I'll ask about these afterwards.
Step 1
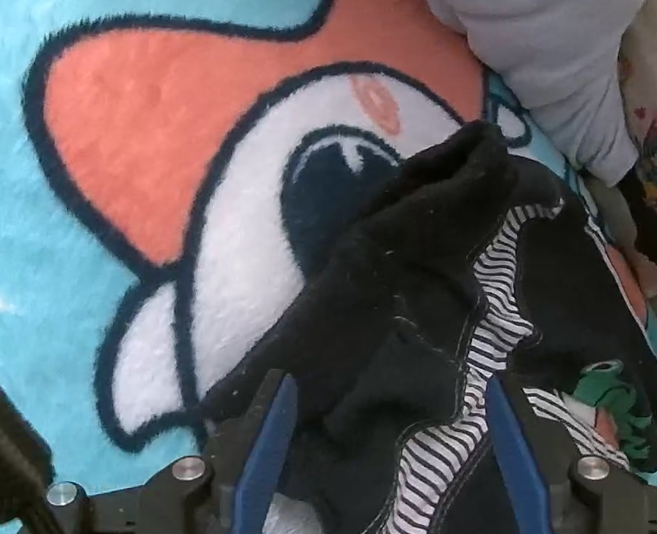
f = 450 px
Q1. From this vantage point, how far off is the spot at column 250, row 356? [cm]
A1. approx. 15.9 cm

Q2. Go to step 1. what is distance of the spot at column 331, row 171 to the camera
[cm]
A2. approx. 20.0 cm

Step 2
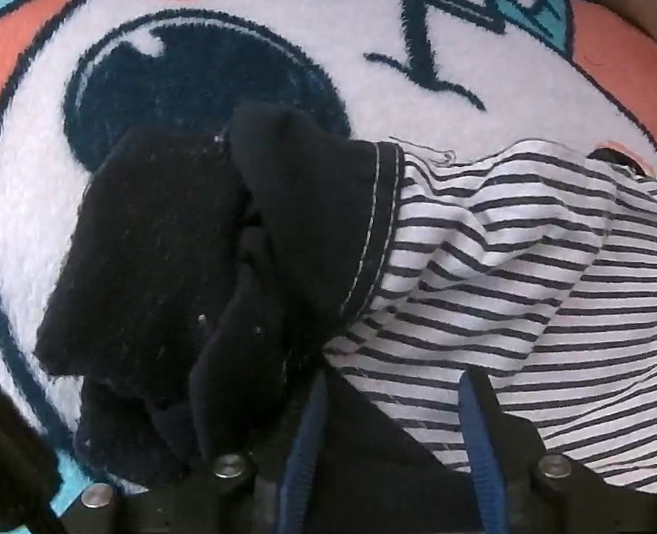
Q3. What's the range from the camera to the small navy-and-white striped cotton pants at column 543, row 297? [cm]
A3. approx. 12.1 cm

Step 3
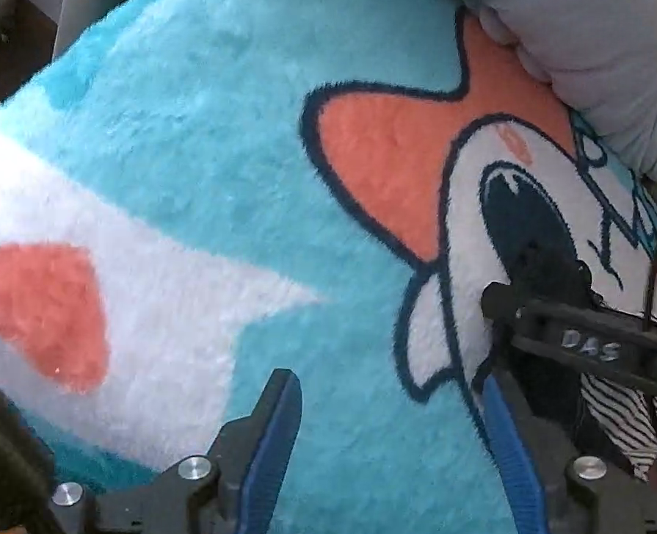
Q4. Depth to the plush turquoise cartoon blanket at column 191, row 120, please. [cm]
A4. approx. 16.4 cm

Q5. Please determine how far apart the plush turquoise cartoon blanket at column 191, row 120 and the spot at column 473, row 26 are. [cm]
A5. approx. 27.0 cm

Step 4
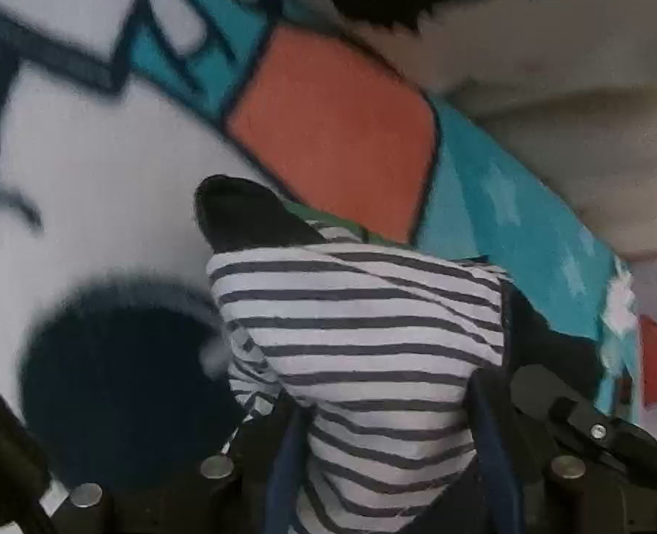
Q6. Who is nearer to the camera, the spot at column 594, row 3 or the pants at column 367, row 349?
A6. the pants at column 367, row 349

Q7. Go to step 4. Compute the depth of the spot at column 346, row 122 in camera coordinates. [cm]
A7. approx. 22.3 cm

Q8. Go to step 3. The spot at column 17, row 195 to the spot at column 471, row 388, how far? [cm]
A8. approx. 19.7 cm

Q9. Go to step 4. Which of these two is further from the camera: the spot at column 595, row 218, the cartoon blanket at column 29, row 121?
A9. the spot at column 595, row 218

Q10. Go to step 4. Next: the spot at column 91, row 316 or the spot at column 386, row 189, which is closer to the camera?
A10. the spot at column 91, row 316

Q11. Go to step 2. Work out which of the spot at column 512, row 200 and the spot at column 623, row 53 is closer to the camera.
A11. the spot at column 512, row 200

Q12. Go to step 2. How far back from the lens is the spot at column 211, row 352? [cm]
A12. approx. 8.6 cm

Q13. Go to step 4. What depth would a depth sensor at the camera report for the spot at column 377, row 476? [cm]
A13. approx. 11.0 cm

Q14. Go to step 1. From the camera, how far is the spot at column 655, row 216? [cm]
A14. approx. 27.6 cm

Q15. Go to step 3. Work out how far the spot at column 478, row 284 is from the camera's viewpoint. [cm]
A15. approx. 21.3 cm

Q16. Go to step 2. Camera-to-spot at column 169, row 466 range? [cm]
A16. approx. 9.8 cm

